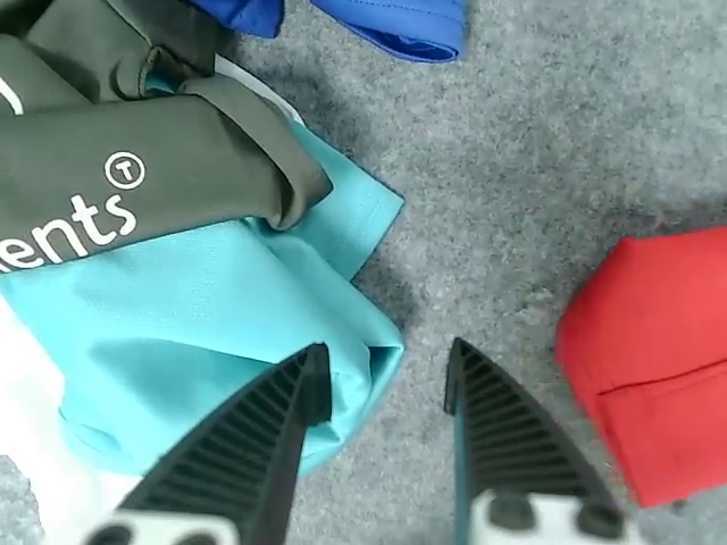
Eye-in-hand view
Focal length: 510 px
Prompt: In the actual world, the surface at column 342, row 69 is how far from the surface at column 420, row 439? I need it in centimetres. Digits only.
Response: 19.0

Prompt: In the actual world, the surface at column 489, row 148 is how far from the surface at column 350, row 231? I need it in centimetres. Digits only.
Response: 8.0

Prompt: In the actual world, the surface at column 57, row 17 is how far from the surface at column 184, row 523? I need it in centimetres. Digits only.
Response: 19.0

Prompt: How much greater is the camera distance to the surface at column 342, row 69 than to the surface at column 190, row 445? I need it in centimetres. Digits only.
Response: 15.5

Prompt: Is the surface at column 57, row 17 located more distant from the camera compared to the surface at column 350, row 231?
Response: No

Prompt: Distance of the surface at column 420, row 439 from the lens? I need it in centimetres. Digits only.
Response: 26.7

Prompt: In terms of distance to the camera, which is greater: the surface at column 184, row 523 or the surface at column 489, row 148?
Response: surface at column 489, row 148

